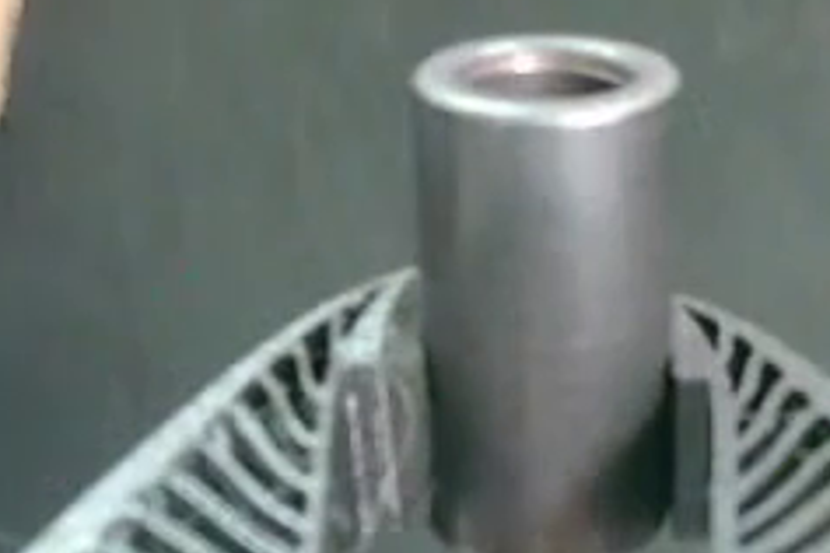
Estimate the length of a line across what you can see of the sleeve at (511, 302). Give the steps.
True span ≈ 1.9 cm
Opposite edges: (425, 302), (670, 302)
Span in pixels = 670 - 425 = 245 px
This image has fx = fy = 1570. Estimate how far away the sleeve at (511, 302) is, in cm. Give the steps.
Distance = focal length × true span / span in pixels = 1570 × 1.9 / 245 = 12.2 cm
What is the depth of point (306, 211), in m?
0.305
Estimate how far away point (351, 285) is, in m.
0.297
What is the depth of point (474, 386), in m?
0.119
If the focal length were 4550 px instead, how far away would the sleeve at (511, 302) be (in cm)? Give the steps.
Distance = focal length × true span / span in pixels = 4550 × 1.9 / 245 = 35.3 cm
